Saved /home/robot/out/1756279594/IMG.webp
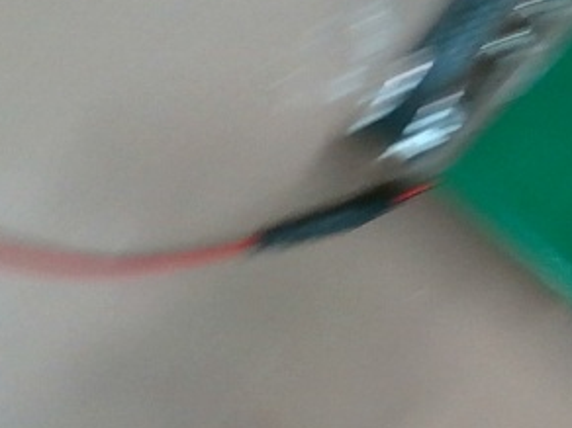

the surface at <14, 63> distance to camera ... 28 centimeters
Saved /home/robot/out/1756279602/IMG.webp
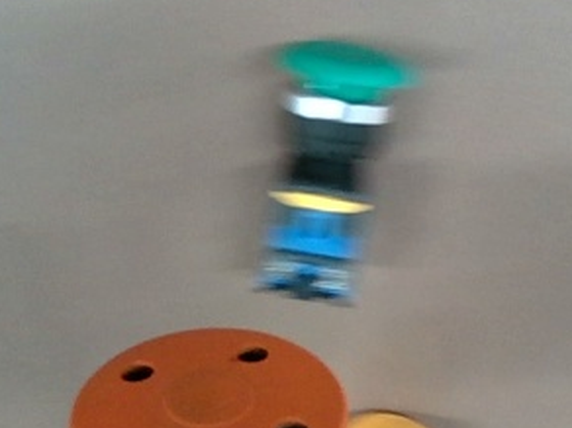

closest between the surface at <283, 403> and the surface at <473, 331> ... the surface at <283, 403>
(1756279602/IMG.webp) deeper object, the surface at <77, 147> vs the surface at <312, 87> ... the surface at <77, 147>
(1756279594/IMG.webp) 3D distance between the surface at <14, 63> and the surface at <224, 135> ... 8 centimeters
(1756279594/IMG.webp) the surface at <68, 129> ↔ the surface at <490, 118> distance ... 15 centimeters
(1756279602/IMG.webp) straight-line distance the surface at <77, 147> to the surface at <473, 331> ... 16 centimeters
